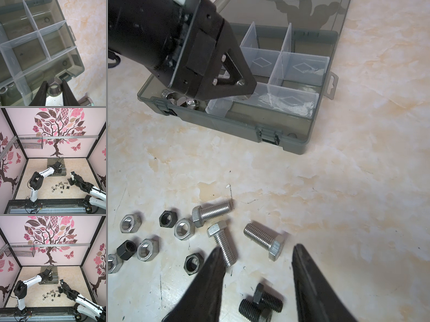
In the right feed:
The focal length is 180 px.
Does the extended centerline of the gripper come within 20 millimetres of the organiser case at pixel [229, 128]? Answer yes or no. no
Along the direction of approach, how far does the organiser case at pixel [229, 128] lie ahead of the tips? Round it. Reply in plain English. The along-axis distance from the fingertips to the organiser case at pixel [229, 128] works out to 8 inches.
